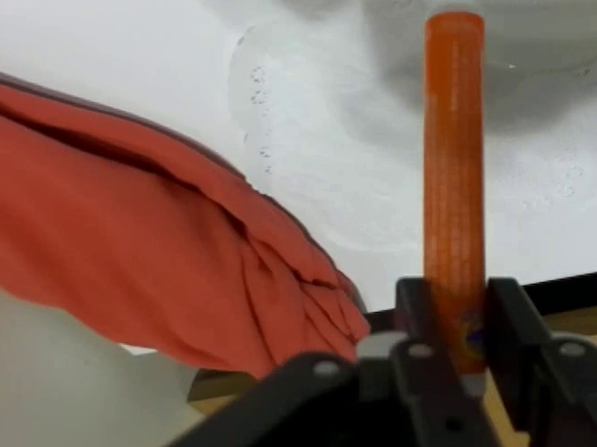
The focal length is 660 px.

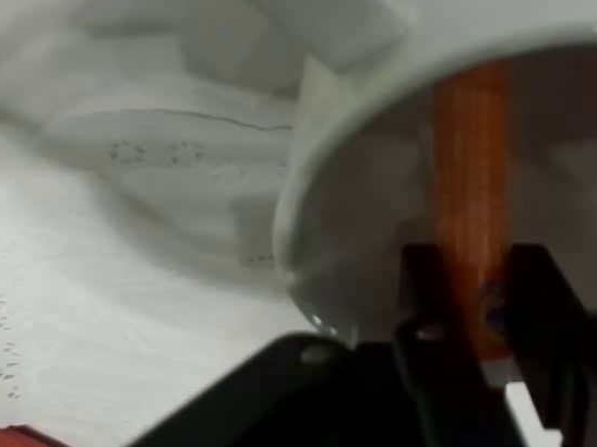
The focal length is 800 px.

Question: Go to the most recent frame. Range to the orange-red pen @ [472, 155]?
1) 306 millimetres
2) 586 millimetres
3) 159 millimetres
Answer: 3) 159 millimetres

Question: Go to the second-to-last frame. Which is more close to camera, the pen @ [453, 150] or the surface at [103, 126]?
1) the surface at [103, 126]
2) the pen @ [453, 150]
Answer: 2) the pen @ [453, 150]

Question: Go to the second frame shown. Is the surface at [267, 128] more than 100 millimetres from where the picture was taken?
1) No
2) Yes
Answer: 2) Yes

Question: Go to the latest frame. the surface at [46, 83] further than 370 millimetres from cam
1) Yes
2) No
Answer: 2) No

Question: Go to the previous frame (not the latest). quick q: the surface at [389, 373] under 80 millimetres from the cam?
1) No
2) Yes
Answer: 1) No

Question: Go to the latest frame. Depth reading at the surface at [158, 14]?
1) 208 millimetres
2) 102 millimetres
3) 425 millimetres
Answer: 1) 208 millimetres

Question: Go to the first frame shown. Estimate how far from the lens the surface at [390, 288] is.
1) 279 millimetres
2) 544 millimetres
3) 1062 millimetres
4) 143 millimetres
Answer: 2) 544 millimetres

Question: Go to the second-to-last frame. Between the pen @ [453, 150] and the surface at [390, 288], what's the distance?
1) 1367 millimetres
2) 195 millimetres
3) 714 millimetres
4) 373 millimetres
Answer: 4) 373 millimetres

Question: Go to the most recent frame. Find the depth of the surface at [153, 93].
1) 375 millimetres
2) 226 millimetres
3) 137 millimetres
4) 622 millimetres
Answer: 2) 226 millimetres

